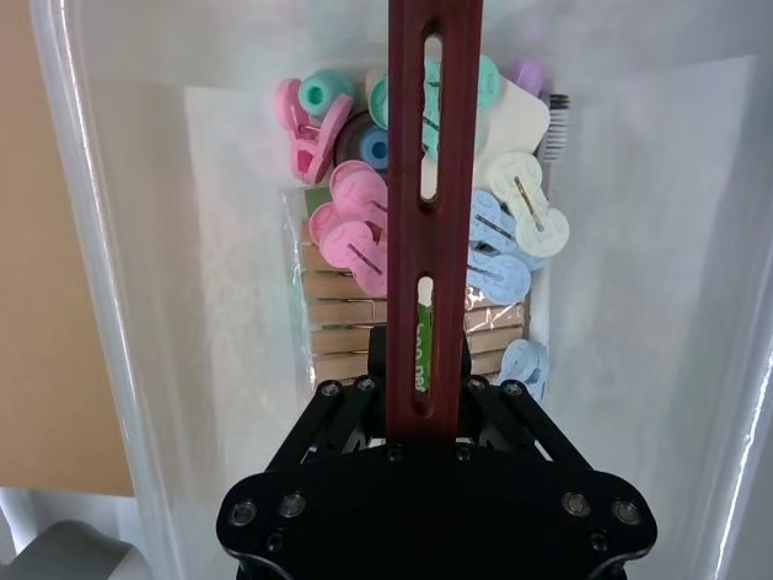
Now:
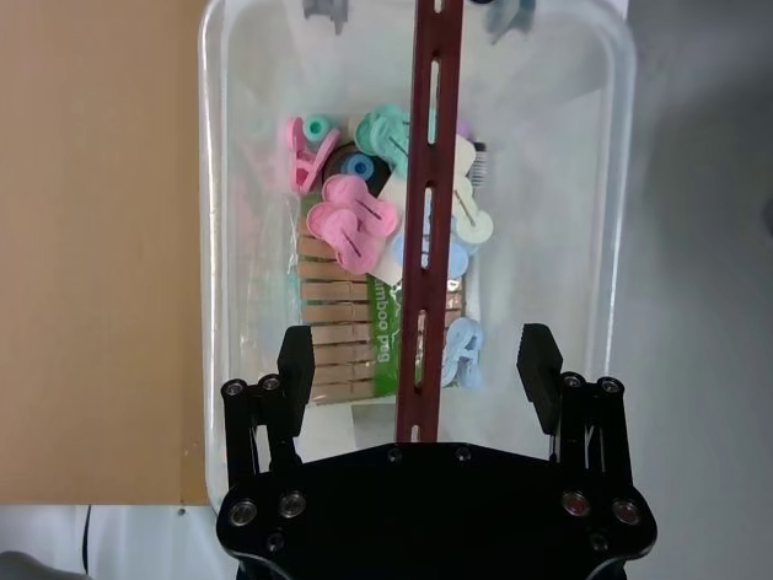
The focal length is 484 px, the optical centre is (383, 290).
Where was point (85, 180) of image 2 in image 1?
[50, 166]
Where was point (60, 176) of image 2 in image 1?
[23, 163]
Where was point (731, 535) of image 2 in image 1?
out of view
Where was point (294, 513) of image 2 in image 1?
on the gripper
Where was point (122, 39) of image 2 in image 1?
out of view
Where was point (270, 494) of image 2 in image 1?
on the gripper
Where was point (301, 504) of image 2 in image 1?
on the gripper
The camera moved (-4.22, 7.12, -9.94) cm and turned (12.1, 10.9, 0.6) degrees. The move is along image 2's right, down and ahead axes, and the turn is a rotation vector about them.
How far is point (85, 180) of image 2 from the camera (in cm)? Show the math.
Same point in image 1: (50, 166)
Lens distortion: small
With the camera's turn undone = (50, 166) rotated by (-12.1, -10.9, -0.6) degrees = (-94, 264)
Shift in x = -94 - 85 = -179 px
Pixels from centre = -94 - 383 = -477 px
Depth = (focal length × move right - pixels from centre × move ahead) / shift = (484 × (-4.22) - (-477) × (-9.94)) / (-179) = (-2042.48 - 4741.38) / (-179) = -6783.86 / (-179) = 37.9 cm
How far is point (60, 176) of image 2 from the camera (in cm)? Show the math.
Same point in image 1: (23, 163)
Lens distortion: small
With the camera's turn undone = (23, 163) rotated by (-12.1, -10.9, -0.6) degrees = (-129, 260)
Shift in x = -129 - 60 = -189 px
Pixels from centre = -129 - 383 = -512 px
Depth = (focal length × move right - pixels from centre × move ahead) / shift = (484 × (-4.22) - (-512) × (-9.94)) / (-189) = (-2042.48 - 5089.28) / (-189) = -7131.76 / (-189) = 37.7 cm
